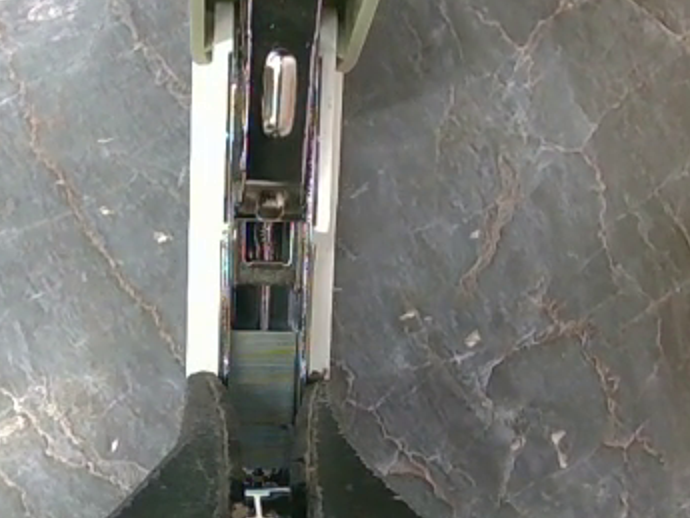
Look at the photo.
Where along the depth axis is pixel 403,143, counting from the camera, in millimetres? 171 millimetres
Need depth of pixel 621,499 from the camera. [millimetres] 187 millimetres
Pixel 271,227 is it farther from camera than pixel 169,301? Nope
Say which is more distant from the camera: pixel 409,289 or pixel 269,189. Pixel 409,289
How far from the camera would you say pixel 3,431 is, in millimetres? 159 millimetres
Based on this photo, what's the distance between pixel 169,301 and pixel 409,289, in millimetres? 52 millimetres
Say how far pixel 3,431 is from pixel 269,189. [millimetres] 80 millimetres
